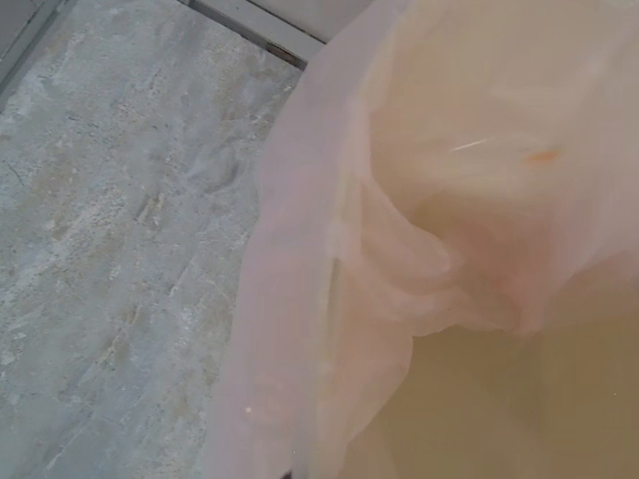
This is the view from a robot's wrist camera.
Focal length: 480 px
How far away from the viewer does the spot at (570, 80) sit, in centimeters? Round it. 15 cm
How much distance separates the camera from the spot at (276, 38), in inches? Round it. 15 in
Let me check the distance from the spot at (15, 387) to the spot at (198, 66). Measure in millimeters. 247 mm
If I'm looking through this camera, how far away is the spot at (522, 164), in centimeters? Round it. 18 cm
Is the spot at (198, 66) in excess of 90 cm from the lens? no
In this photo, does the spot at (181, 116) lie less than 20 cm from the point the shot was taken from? no
